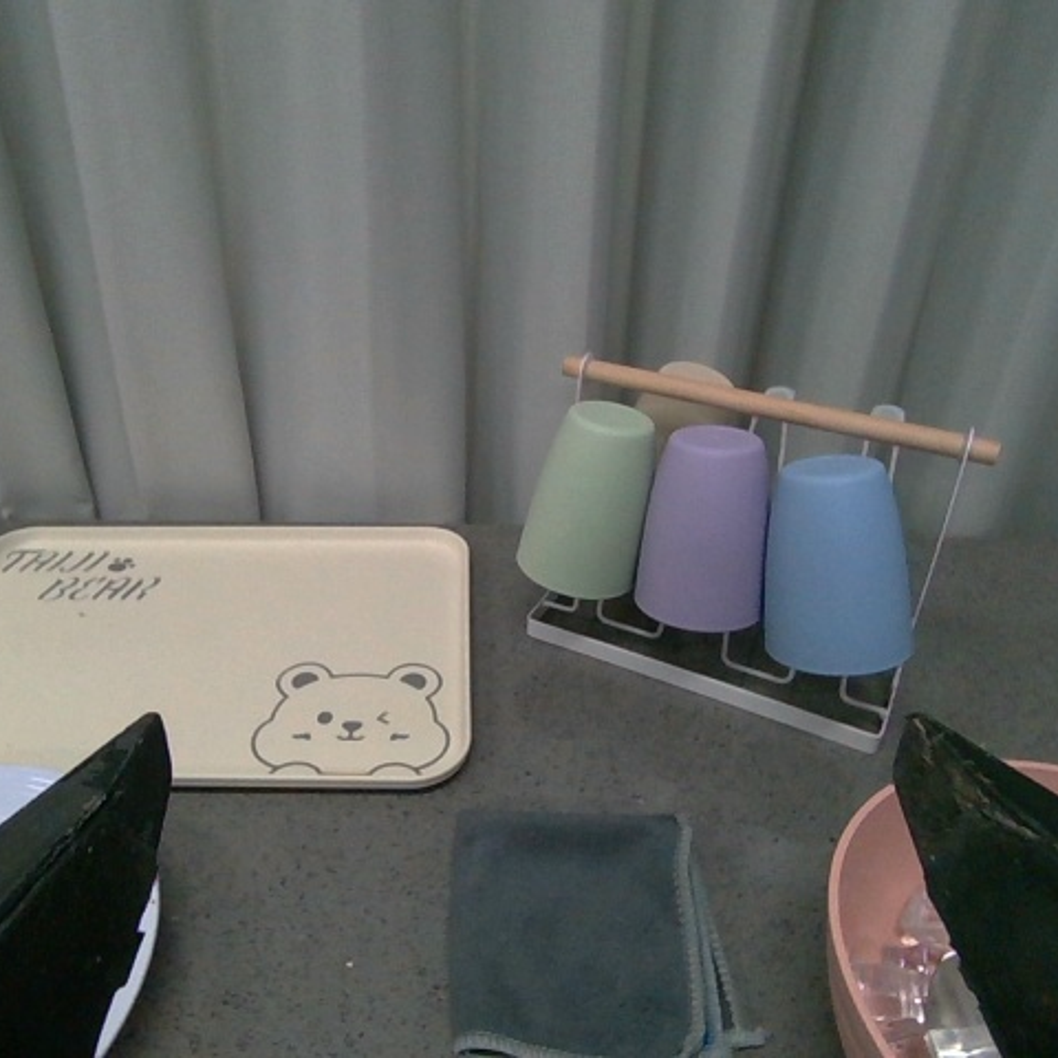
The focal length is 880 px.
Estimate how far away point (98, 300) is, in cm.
66.3
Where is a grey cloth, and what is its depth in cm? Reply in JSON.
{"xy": [585, 929], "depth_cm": 40.2}
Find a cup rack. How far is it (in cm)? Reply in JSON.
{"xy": [708, 677], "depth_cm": 55.4}
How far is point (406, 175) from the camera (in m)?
0.607
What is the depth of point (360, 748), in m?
0.515
